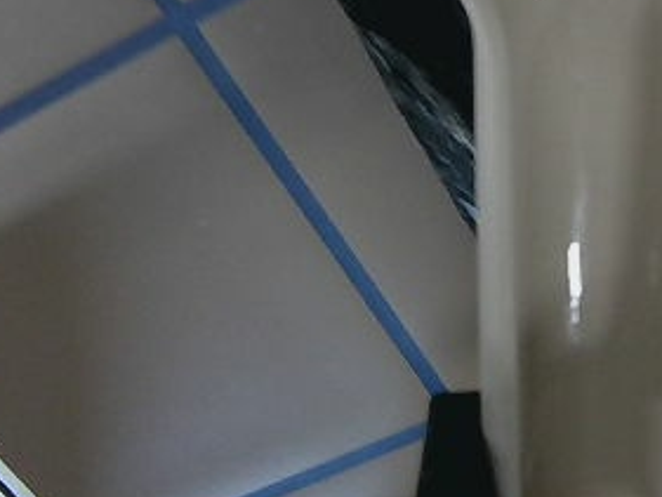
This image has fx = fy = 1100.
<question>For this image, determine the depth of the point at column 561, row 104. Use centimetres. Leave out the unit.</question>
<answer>14.7</answer>
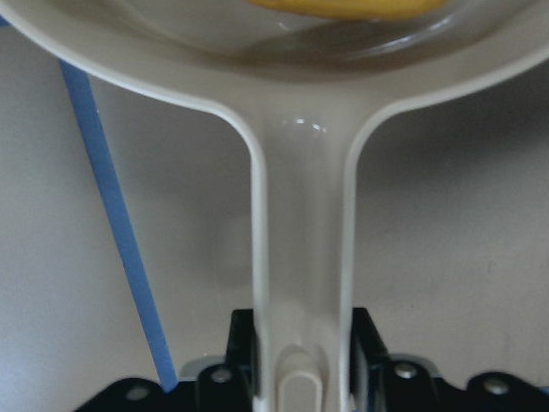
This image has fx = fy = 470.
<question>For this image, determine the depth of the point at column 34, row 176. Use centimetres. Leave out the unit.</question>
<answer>20.9</answer>
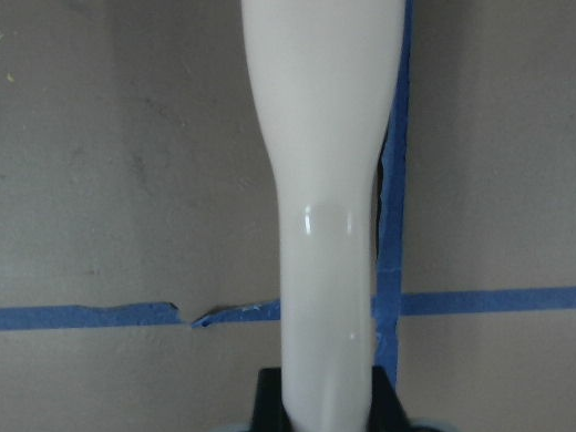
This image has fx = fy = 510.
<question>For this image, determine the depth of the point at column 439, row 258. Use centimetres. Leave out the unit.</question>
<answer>19.9</answer>
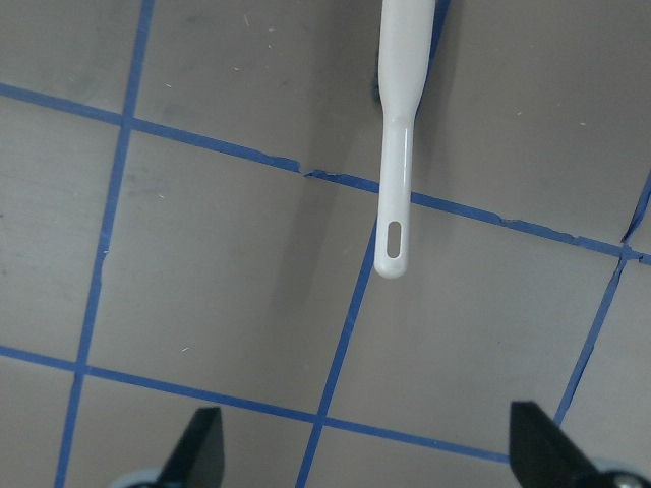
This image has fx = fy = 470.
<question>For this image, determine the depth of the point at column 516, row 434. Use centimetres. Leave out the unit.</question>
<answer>14.0</answer>
